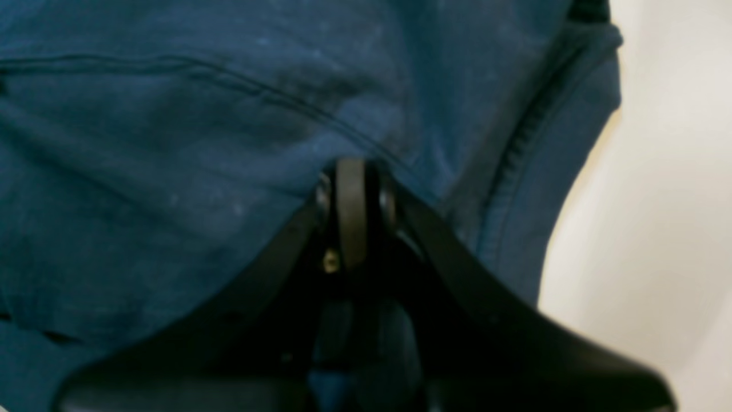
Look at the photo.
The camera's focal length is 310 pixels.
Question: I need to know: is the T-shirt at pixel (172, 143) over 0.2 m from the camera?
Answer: No.

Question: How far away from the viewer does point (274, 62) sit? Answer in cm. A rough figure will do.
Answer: 10 cm.

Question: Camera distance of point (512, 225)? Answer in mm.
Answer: 109 mm.

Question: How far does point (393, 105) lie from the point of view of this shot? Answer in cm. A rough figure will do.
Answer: 11 cm.

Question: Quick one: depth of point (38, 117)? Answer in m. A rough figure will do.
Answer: 0.10 m.

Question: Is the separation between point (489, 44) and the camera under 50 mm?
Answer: No.

